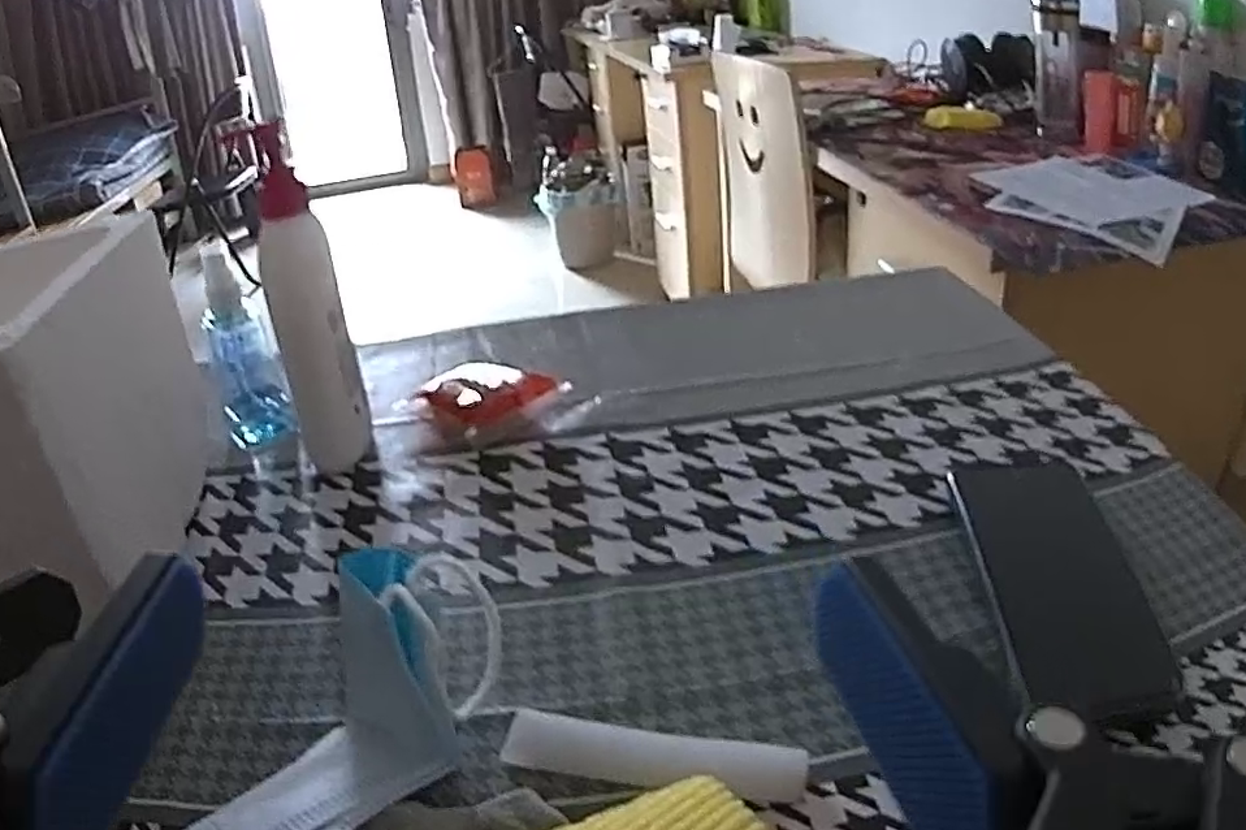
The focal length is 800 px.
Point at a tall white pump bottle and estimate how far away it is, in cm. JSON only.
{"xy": [312, 314], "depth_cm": 40.9}
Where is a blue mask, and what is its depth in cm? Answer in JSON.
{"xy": [364, 743], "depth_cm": 26.6}
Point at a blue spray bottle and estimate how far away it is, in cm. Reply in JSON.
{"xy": [247, 366], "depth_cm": 46.3}
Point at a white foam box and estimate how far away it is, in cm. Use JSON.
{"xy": [13, 405], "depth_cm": 26.2}
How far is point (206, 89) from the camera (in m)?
3.528
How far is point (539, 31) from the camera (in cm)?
356.1
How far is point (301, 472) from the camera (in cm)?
44.9
